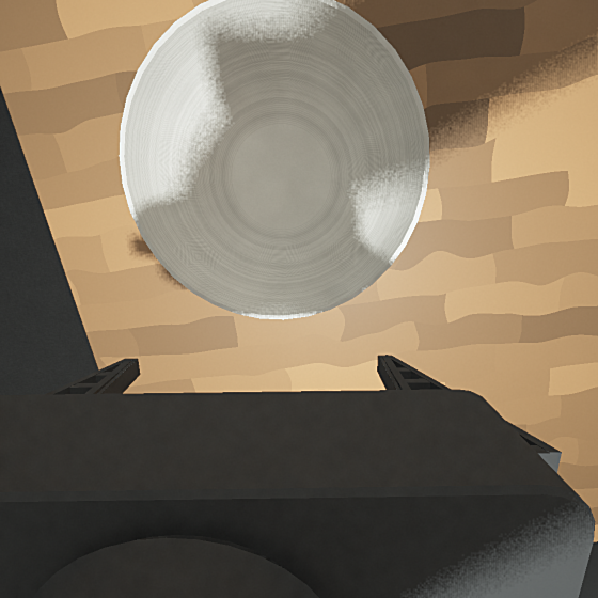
How far do I shift left or right to line up with the spot at <144, 254>? (in inches) Reply in plain English. -> The sideways correction needed to align the end effector with the spot at <144, 254> is 4.6 inches left.
How far do I shift left or right to line up with the spot at <333, 269>? (in inches) Reply in plain English. -> The sideways correction needed to align the end effector with the spot at <333, 269> is 1.8 inches right.
How far do I shift left or right to line up with the spot at <229, 244>? (in inches) Reply in plain English. -> The sideways correction needed to align the end effector with the spot at <229, 244> is 1.5 inches left.
For the gripper to line up with the spot at <333, 269>, what vertical move in the gripper's frame is needed? (in inches) Reply in plain English. -> The vertical component of the spot at <333, 269>'s offset from the gripper axis, in the wrist image, is 0.7 inches up.
By how much should the gripper move forward to bring its tips level with the bowl located at <274, 155>? (in inches) Reply in plain English. -> The along-axis distance from the fingertips to the bowl located at <274, 155> works out to 6.2 inches.
